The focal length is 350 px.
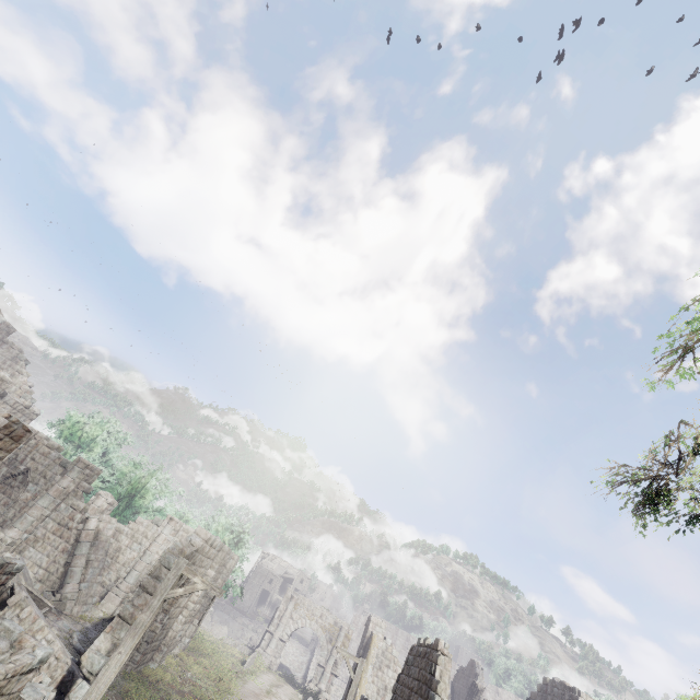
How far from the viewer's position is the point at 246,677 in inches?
968

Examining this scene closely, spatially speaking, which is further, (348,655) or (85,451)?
(85,451)

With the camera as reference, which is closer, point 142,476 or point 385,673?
point 385,673

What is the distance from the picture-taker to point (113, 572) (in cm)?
2328

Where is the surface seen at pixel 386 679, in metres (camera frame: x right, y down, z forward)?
(2.70, 24.29, 25.78)

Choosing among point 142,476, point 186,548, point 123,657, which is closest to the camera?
point 123,657

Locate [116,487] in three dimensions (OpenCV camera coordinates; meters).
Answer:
(-20.28, 11.92, 30.39)

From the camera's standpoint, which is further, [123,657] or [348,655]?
[348,655]

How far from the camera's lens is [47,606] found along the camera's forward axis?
15.8 m

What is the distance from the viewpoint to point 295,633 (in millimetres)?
63969

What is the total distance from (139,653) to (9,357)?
28358 millimetres

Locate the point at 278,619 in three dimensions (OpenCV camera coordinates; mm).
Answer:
(-7081, 26648, 34594)

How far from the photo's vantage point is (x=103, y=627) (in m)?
18.9

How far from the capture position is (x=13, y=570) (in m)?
12.2

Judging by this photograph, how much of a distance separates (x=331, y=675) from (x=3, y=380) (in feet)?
120

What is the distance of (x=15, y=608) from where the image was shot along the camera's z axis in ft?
38.0

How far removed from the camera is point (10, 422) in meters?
9.73

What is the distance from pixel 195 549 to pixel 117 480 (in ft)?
66.5

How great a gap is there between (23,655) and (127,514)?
2619 centimetres

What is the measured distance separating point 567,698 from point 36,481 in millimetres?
33233

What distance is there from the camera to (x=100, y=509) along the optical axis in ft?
82.0

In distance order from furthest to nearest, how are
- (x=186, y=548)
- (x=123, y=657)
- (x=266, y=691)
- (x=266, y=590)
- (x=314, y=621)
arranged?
(x=266, y=590) > (x=314, y=621) > (x=266, y=691) > (x=186, y=548) > (x=123, y=657)

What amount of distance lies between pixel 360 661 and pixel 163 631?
9.69 m
